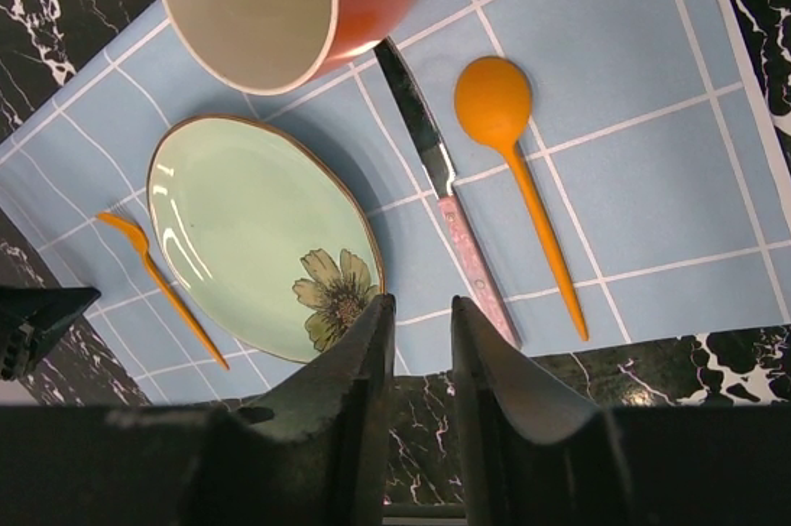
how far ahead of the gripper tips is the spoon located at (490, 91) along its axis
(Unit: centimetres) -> 15.3 cm forward.
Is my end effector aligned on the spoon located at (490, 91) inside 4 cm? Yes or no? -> No
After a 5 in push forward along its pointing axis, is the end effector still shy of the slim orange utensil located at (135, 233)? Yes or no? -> Yes
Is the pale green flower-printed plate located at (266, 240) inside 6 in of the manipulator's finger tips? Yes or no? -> No
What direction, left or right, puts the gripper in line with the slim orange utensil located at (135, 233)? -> I'd say left.
